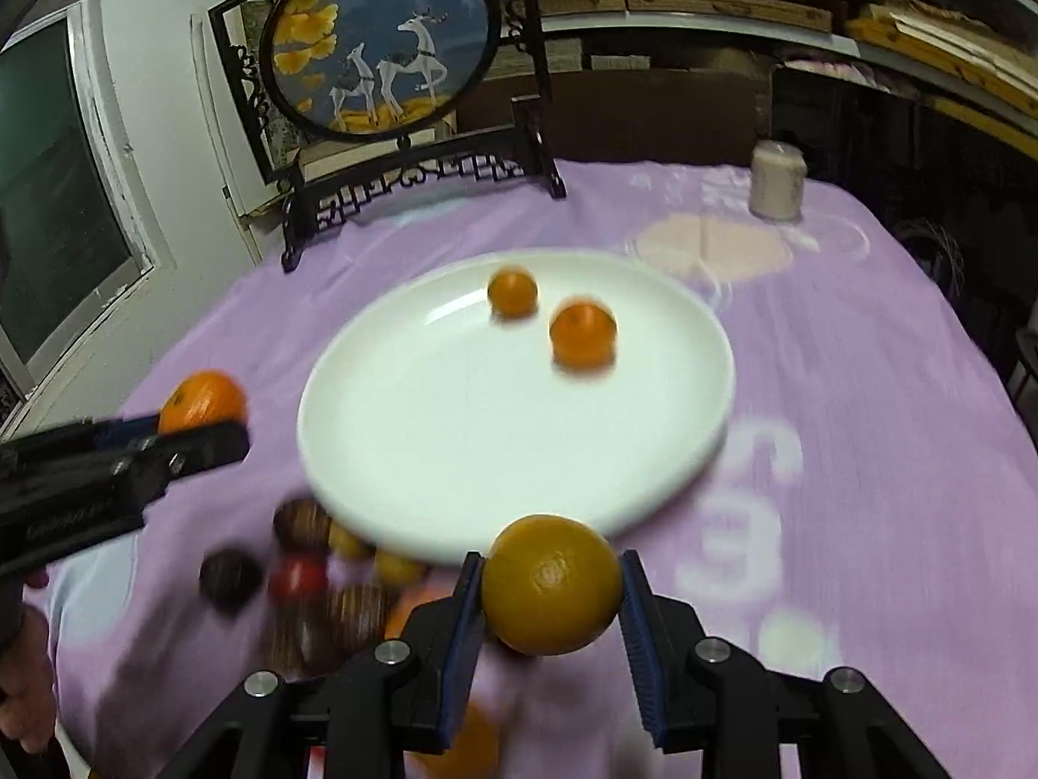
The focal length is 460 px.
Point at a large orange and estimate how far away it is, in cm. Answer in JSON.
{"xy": [550, 593], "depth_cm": 9.7}
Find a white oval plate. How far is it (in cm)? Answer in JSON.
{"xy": [439, 421], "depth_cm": 26.5}
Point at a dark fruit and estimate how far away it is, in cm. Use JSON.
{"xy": [232, 576], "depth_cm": 18.8}
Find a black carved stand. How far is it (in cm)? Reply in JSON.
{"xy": [509, 153], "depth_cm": 53.8}
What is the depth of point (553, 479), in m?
0.230
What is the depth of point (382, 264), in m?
0.452
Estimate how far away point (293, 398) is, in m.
0.305
